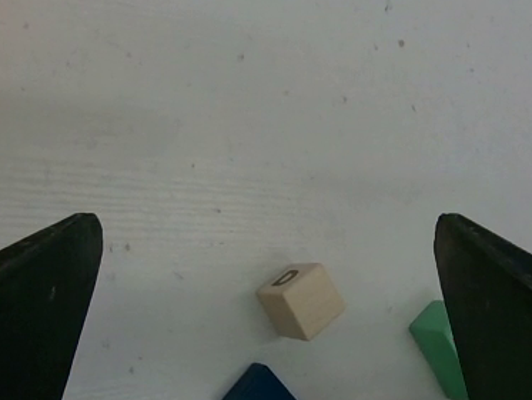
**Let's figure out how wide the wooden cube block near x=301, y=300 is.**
Around 1.5 inches

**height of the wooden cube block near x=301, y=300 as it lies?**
Around 1.2 inches

